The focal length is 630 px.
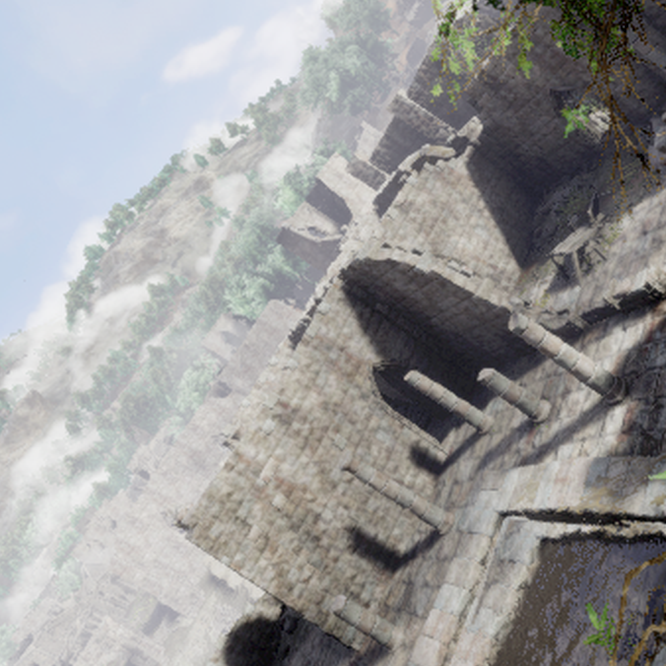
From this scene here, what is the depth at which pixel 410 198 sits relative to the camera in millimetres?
26791

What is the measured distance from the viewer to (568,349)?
15.3 m

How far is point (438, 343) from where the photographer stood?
989 inches

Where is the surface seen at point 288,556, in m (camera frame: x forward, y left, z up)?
(21.94, 1.30, -6.97)

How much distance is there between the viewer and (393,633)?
64.8ft

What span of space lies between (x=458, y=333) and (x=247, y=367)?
50.6 m

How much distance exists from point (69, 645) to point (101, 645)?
21.4 m

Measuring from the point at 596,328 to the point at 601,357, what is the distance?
1.57 metres

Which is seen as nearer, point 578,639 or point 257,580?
point 578,639

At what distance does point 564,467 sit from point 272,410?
1083 cm

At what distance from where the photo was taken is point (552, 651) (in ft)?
45.5

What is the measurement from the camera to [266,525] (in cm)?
2230

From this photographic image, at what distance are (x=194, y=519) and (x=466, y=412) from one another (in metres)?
9.35

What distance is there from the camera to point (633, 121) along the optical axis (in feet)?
74.2

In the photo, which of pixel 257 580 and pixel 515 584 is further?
pixel 257 580

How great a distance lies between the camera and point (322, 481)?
2311 centimetres

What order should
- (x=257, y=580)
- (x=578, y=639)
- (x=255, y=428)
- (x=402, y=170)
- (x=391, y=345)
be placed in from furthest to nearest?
(x=402, y=170) > (x=391, y=345) > (x=255, y=428) > (x=257, y=580) > (x=578, y=639)

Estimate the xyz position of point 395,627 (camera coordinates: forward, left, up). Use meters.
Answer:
(19.92, -1.92, -8.37)

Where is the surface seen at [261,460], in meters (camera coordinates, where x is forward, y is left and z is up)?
(22.74, 2.33, -4.13)

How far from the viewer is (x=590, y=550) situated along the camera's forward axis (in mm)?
14287

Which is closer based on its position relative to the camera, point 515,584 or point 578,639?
point 578,639

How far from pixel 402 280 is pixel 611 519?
11133 mm

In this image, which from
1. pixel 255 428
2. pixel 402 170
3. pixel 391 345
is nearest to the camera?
pixel 255 428
